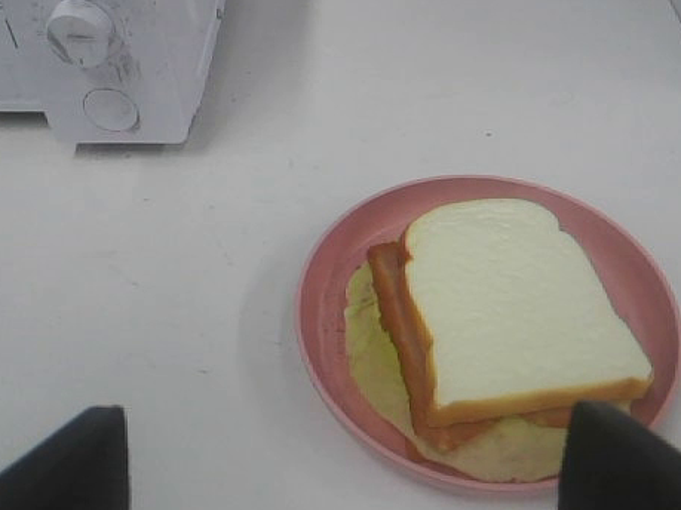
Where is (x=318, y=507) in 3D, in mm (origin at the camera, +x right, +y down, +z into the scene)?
(-11, 123, 360)

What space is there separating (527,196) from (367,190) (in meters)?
0.110

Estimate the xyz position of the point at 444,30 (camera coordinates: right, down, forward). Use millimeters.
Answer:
(90, -196, 650)

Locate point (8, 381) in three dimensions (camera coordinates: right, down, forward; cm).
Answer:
(-18.5, 7.1, 41.6)

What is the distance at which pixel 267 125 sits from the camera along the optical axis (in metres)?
0.567

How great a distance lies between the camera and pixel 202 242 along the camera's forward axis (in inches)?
19.10

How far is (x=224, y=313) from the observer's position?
444 mm

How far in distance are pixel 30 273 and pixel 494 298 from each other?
289 mm

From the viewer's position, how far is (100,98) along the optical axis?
0.500 metres

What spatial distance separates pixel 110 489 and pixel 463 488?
0.855 feet

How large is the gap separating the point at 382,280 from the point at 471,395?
0.298ft

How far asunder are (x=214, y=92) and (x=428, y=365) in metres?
0.332

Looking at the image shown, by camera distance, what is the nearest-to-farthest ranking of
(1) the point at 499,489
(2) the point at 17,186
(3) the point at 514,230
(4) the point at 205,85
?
(1) the point at 499,489 < (3) the point at 514,230 < (2) the point at 17,186 < (4) the point at 205,85

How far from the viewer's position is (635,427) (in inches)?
4.17

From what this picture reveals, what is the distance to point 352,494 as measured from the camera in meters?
0.364

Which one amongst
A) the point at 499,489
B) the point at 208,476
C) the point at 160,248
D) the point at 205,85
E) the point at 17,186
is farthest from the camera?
the point at 205,85

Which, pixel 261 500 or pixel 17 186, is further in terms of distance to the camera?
pixel 17 186

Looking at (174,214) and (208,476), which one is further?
(174,214)

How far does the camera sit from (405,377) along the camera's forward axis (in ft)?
1.221

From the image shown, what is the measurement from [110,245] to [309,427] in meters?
0.191

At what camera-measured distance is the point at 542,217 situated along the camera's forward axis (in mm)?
422

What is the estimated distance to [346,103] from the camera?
583mm

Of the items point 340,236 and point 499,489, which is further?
point 340,236
